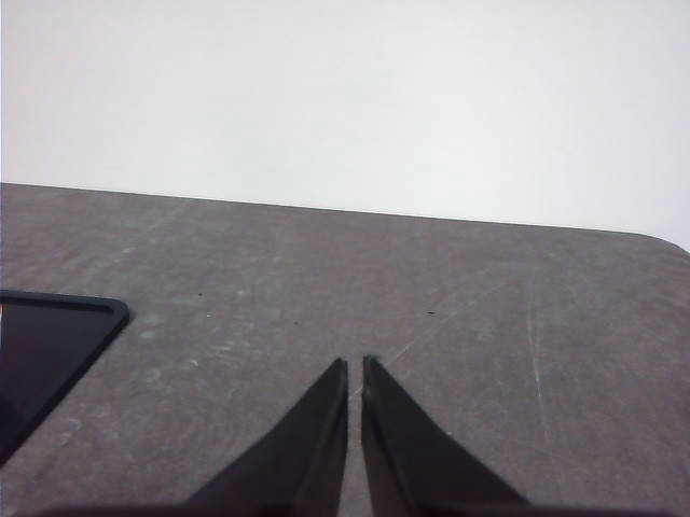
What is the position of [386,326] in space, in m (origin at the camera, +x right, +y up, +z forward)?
(0.029, -0.064, 0.446)

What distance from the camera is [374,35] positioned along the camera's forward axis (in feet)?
2.10

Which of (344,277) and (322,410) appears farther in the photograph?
(344,277)

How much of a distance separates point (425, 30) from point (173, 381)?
0.53 metres

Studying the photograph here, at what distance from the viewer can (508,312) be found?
1.596 feet

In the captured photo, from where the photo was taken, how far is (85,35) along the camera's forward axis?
65.1 centimetres

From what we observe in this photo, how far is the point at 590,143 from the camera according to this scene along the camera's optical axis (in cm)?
68.7

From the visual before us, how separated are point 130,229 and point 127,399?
1.076ft

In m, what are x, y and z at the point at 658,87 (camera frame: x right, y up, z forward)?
(0.405, 0.226, 0.652)

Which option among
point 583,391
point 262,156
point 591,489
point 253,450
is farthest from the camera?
point 262,156

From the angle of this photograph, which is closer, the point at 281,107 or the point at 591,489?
the point at 591,489

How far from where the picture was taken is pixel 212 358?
384 mm

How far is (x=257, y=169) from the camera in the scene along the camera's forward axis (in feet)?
2.36

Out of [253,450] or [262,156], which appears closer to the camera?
[253,450]

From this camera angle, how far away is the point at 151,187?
0.74m

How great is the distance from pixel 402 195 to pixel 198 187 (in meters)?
0.31

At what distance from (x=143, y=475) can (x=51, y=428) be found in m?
0.08

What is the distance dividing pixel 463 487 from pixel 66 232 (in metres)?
0.64

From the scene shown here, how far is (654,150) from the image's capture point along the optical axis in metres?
0.69

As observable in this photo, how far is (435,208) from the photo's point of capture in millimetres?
735

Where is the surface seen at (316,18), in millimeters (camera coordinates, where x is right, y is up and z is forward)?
(-49, 308, 633)

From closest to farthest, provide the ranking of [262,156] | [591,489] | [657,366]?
[591,489], [657,366], [262,156]

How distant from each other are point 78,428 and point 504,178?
1.984 ft
